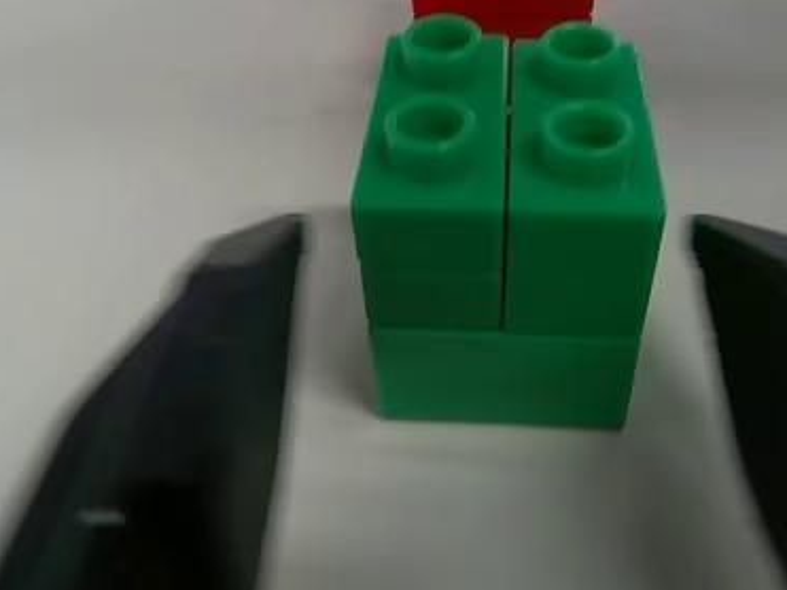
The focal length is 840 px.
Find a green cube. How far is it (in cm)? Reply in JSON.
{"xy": [588, 204], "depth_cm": 8.6}
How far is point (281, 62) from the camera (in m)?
0.17
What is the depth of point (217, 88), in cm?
16.1
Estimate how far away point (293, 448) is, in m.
0.10
